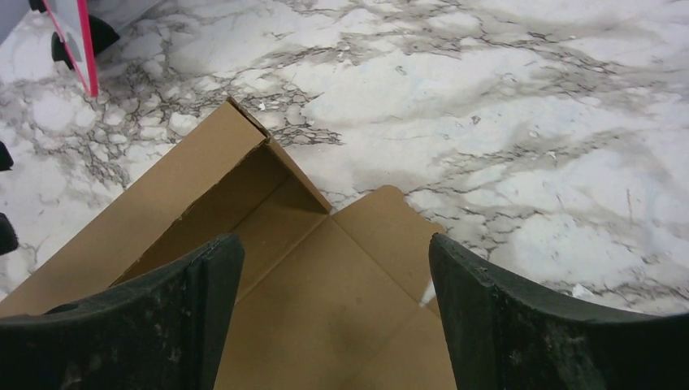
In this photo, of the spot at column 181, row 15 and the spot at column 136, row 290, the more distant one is the spot at column 181, row 15.
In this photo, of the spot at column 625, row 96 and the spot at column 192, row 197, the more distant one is the spot at column 625, row 96.
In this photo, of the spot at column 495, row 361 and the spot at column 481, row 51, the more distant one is the spot at column 481, row 51.
